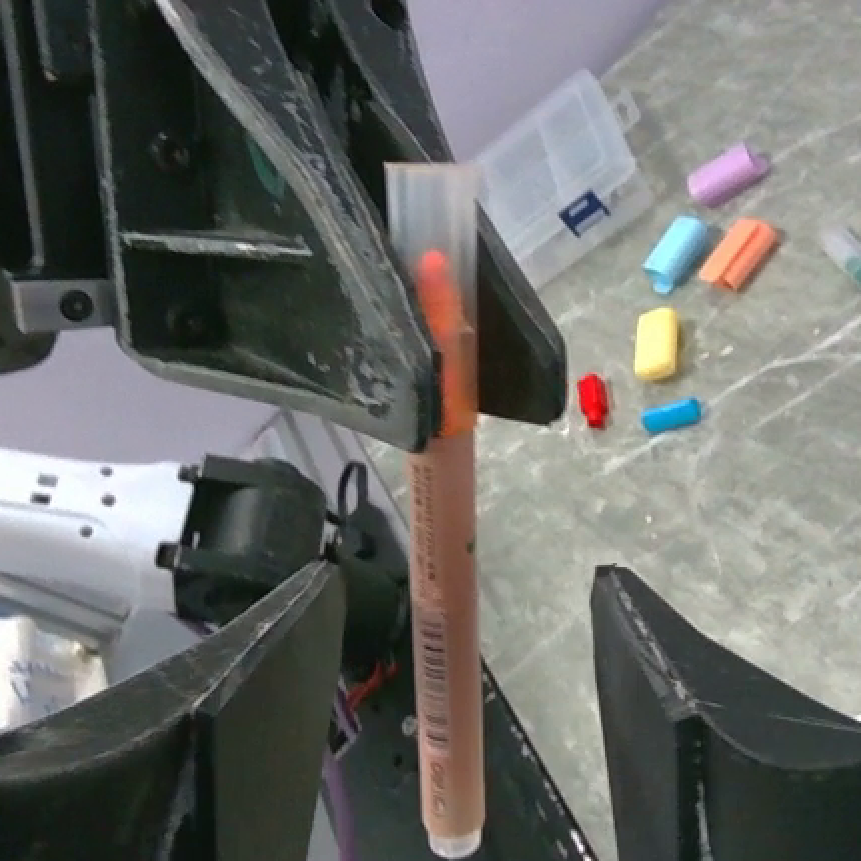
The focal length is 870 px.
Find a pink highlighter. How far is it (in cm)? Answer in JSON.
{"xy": [734, 170], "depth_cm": 50.9}
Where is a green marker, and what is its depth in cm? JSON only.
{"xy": [846, 250], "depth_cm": 43.5}
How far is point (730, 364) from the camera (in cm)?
45.9
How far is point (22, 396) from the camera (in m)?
0.659
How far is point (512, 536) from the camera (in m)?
0.504
